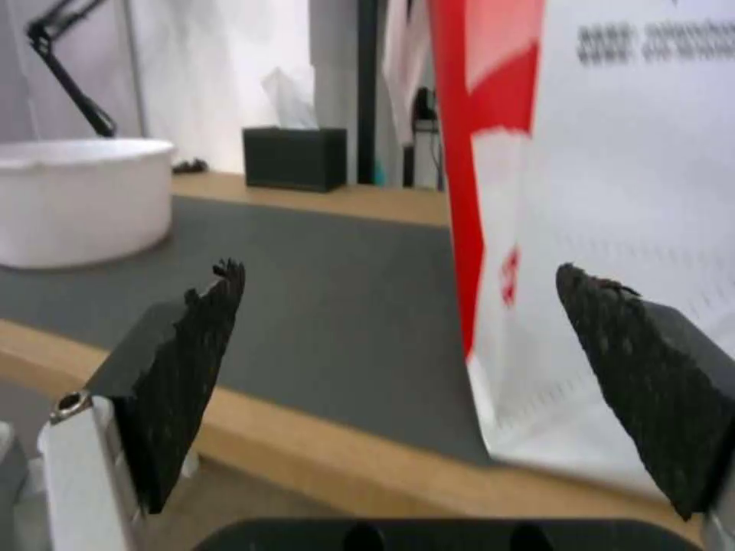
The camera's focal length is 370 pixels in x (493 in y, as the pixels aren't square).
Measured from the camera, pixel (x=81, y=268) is 45.7 centimetres away.
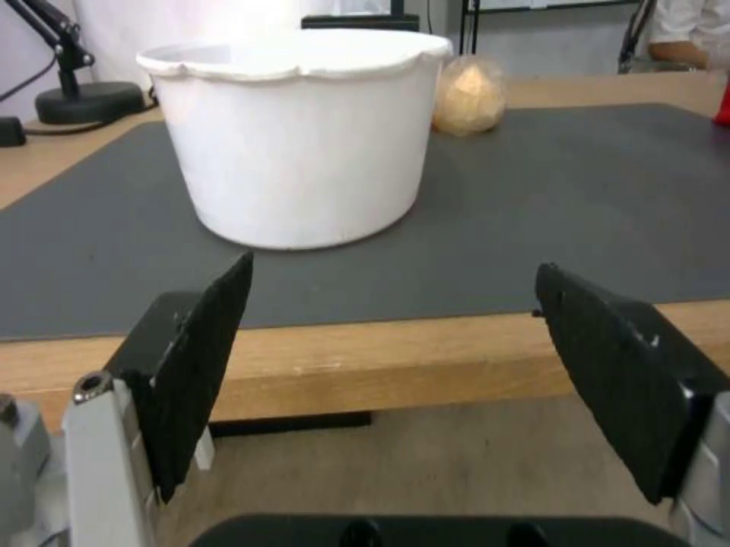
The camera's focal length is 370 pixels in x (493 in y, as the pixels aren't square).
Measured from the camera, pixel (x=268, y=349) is 20.2 centimetres away.
